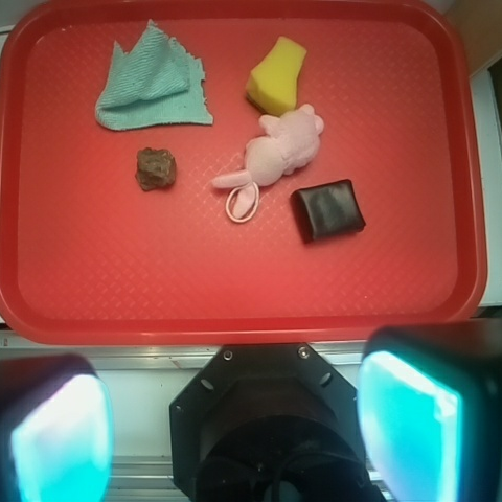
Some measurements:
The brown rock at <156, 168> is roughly 0.030m across.
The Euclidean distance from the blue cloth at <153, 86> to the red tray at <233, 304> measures 0.191m.
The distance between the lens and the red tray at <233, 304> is 0.283m.
